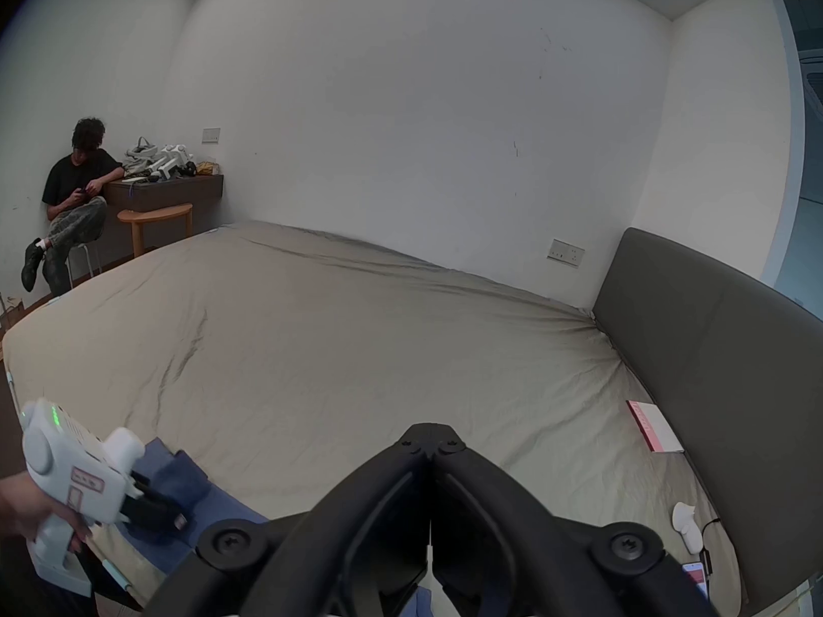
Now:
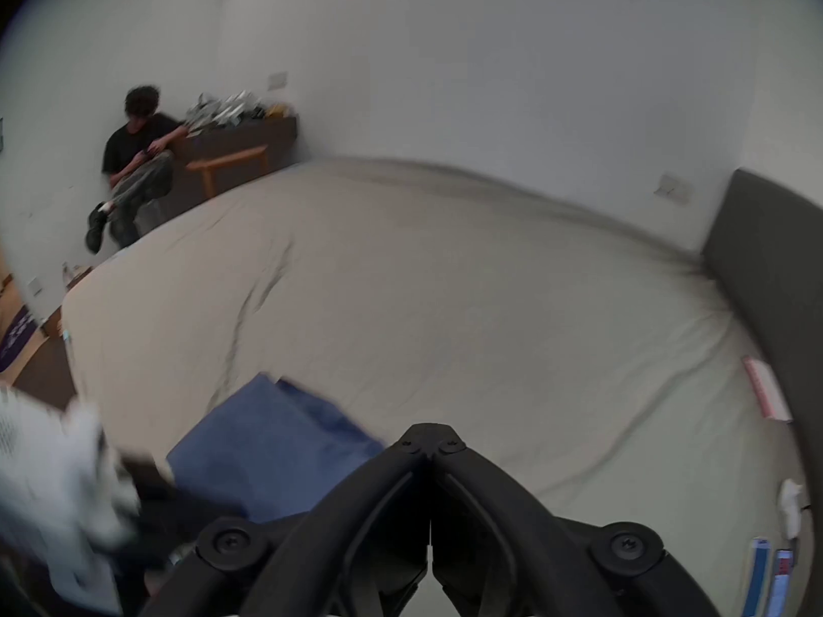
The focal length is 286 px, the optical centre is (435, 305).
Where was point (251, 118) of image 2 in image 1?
[182, 173]
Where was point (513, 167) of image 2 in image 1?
[414, 240]
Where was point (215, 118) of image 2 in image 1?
[150, 166]
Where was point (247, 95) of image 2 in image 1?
[180, 149]
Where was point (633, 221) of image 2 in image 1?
[526, 285]
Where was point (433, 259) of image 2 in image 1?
[326, 336]
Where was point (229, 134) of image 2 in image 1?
[160, 187]
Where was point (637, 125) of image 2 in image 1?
[530, 198]
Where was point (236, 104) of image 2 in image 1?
[170, 156]
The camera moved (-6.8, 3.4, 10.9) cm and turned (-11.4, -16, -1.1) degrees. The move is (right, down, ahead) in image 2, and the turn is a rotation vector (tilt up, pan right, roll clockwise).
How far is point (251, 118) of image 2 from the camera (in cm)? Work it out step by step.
Same point in image 1: (182, 173)
Lens distortion: too large to triangulate
Estimated depth ≈ 114.9 cm
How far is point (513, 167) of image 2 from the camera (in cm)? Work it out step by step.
Same point in image 1: (414, 240)
Lens distortion: too large to triangulate
Estimated depth ≈ 116.3 cm
